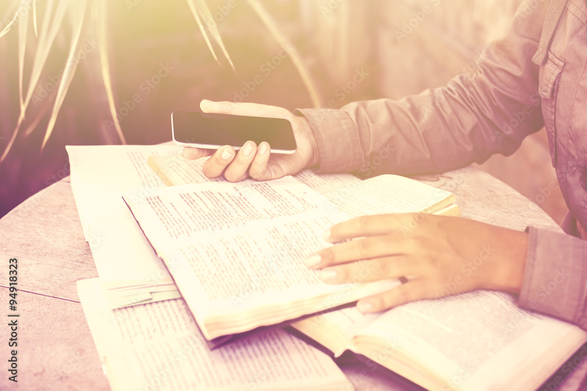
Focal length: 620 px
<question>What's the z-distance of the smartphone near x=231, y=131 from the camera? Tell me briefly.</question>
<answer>About 66 cm.</answer>
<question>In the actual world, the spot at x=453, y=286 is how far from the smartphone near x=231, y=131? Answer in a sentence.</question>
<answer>I get 29 cm.</answer>
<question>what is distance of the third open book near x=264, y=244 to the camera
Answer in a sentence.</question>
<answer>The depth is 51 cm.</answer>
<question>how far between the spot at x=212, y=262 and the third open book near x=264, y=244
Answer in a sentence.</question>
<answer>My estimate is 5 cm.</answer>
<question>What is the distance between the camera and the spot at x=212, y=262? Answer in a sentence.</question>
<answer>It's about 49 cm away.</answer>
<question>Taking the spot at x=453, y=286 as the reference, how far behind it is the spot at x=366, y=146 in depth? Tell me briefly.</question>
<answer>Around 22 cm, I think.</answer>
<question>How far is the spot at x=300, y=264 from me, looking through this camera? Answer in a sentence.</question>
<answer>That's 49 cm.</answer>
